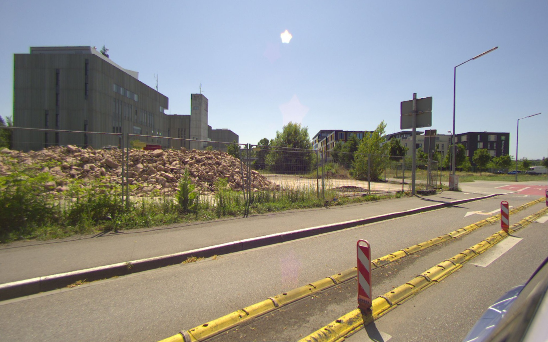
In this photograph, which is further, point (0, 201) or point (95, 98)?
point (95, 98)

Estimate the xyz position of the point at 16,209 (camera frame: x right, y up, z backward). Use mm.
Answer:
(-4815, -759, -5370)

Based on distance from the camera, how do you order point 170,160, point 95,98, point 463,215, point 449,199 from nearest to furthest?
point 463,215, point 449,199, point 170,160, point 95,98

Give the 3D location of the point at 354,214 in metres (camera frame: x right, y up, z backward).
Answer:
(2.57, -1.37, -8.69)

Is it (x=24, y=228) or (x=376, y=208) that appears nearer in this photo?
(x=24, y=228)

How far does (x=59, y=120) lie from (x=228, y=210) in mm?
69527

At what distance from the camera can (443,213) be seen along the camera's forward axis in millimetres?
9780

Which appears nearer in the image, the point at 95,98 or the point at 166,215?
the point at 166,215

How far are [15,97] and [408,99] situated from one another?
257 feet

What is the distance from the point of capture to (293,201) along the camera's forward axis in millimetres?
9804

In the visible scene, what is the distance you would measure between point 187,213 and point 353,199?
7.06 meters

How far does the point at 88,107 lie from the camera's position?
6033 centimetres

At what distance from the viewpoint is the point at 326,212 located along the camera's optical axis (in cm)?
894

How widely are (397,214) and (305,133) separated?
4190 centimetres

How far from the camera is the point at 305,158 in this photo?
154 feet

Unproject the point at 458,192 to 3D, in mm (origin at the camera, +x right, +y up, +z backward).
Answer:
(11206, -1400, -16839)

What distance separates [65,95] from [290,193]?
227ft

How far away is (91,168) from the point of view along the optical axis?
1344 cm

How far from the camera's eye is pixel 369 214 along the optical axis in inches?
347

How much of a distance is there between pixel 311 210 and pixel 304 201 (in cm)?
84

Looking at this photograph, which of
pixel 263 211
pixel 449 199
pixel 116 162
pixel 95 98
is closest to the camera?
pixel 263 211

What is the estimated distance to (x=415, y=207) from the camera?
10.3m

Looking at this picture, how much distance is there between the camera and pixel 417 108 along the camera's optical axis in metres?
14.7
